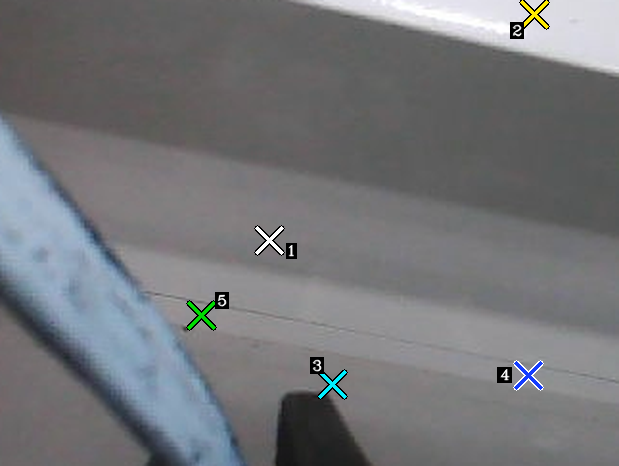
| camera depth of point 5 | 0.661 meters |
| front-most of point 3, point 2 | point 2 |
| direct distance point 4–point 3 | 0.169 meters |
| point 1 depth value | 0.653 meters |
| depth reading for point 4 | 0.716 meters |
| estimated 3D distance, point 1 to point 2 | 0.407 meters |
